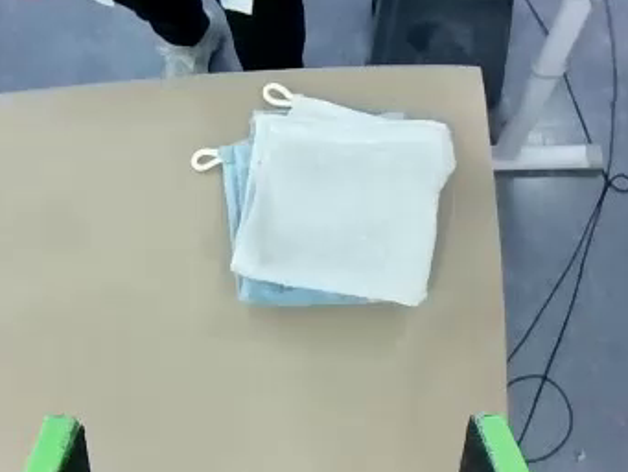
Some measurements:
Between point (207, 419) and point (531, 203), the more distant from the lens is point (531, 203).
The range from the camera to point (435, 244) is 0.619 metres.
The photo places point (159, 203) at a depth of 0.648 metres.
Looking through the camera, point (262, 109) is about 0.669 metres away.
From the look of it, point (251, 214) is 0.606 metres from the camera.
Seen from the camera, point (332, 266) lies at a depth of 0.592 metres.
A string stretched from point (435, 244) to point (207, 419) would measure 0.266 metres.
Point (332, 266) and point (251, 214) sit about 0.088 metres from each other.
